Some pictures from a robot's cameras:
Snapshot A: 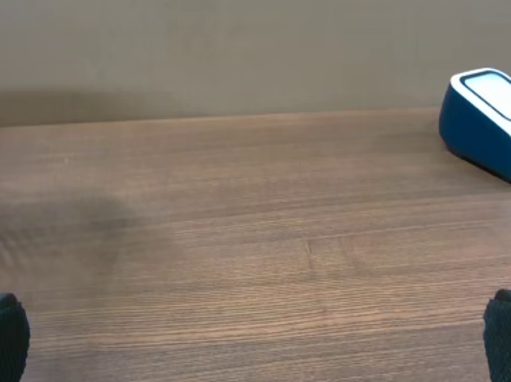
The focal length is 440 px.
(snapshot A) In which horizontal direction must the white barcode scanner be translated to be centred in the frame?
left
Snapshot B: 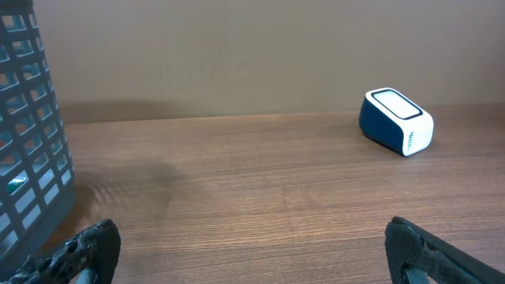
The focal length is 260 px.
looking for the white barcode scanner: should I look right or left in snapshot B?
right
